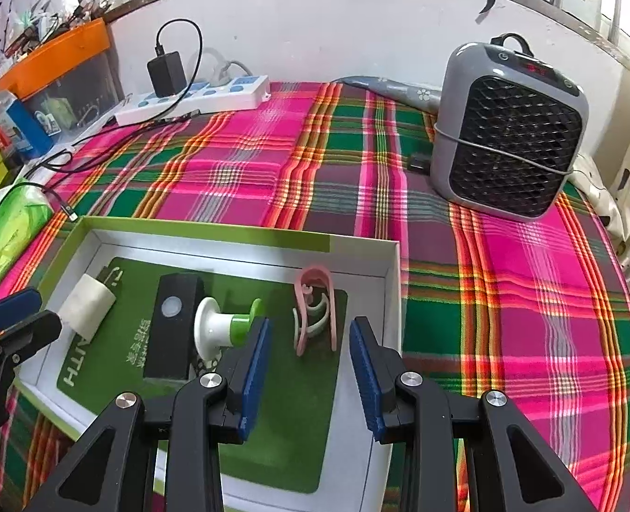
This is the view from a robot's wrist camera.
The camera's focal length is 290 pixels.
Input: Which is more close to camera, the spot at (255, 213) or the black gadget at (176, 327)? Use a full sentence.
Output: Of the spot at (255, 213) and the black gadget at (176, 327), the lower depth value goes to the black gadget at (176, 327).
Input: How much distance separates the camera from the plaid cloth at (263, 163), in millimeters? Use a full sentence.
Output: From where the picture was taken, the plaid cloth at (263, 163) is about 246 millimeters away.
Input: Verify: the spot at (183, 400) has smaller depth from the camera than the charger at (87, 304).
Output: Yes.
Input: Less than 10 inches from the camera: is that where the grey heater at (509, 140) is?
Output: Yes.
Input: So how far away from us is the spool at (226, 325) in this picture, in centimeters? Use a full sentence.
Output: Measured from the camera, the spool at (226, 325) is 13.7 centimeters away.
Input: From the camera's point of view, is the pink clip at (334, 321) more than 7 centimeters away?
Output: Yes.
